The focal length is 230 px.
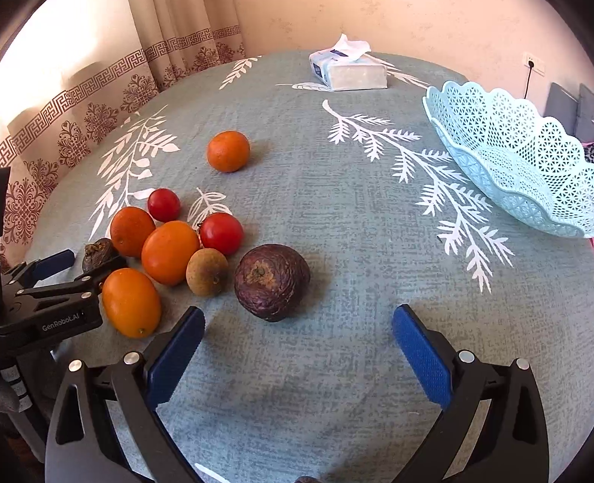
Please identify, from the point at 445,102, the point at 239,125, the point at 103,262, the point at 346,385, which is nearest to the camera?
the point at 346,385

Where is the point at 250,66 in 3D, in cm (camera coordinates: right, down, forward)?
(-10.3, -39.4, 40.7)

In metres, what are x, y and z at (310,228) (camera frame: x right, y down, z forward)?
(0.009, -0.008, 0.148)

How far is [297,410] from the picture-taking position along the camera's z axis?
8.4 centimetres

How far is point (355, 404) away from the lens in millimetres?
83

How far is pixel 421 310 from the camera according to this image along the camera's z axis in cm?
10.7

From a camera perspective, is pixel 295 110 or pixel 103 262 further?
pixel 295 110

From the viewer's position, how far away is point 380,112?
232 mm

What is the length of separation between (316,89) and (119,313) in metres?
0.352

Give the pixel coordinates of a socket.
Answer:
(537, 62)

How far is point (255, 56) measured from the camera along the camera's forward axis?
88.5 centimetres

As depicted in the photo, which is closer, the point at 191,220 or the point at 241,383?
the point at 241,383

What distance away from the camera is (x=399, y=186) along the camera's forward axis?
0.161 m

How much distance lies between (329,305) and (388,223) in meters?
0.066

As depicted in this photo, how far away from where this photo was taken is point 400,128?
21.0 cm

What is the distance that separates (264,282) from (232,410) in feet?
0.217

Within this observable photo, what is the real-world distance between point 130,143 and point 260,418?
424 millimetres

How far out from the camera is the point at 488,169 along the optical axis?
0.093 meters

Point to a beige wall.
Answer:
[411,22]
